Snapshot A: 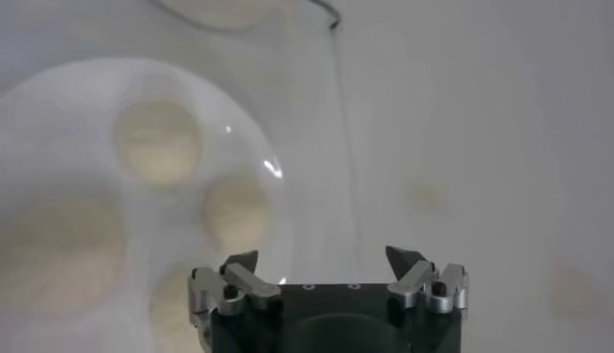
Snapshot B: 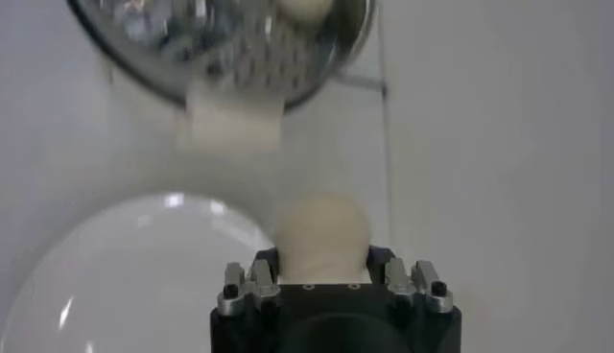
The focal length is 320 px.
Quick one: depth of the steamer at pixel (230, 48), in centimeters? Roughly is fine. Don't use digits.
thirty-three centimetres
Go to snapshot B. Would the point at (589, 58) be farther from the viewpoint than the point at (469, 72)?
no
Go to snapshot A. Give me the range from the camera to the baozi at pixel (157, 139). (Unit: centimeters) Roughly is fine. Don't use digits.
thirty-one centimetres
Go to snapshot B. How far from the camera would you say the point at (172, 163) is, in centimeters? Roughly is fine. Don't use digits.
forty-three centimetres
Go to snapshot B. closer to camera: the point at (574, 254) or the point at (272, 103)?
the point at (272, 103)
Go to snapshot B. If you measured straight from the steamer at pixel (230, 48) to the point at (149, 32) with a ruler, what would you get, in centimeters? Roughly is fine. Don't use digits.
eight centimetres
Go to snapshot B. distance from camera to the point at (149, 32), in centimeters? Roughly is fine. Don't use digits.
twenty-nine centimetres
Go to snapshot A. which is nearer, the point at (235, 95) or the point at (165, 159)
the point at (165, 159)
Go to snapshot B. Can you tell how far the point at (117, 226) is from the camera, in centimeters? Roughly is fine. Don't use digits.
thirty-eight centimetres
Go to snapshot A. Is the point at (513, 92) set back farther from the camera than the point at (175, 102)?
yes
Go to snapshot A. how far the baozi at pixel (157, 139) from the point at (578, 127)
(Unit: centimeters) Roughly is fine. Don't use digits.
fifty-two centimetres
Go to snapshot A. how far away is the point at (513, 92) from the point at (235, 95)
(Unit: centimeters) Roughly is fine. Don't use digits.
forty centimetres
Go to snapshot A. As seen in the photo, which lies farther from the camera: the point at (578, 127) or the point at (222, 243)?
the point at (578, 127)
